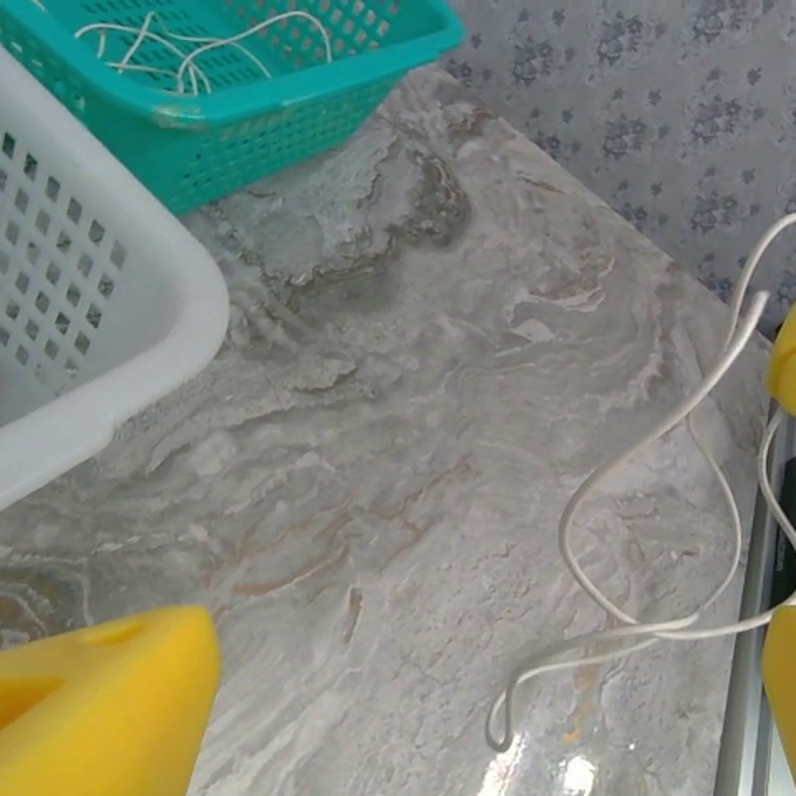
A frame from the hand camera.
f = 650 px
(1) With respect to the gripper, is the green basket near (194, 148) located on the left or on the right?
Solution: left
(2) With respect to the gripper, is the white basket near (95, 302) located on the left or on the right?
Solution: left
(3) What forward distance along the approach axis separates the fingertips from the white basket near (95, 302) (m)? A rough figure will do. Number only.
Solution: 0.14
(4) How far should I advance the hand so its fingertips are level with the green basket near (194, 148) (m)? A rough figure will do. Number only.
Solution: 0.23
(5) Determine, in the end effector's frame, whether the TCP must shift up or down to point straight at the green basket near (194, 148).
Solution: up
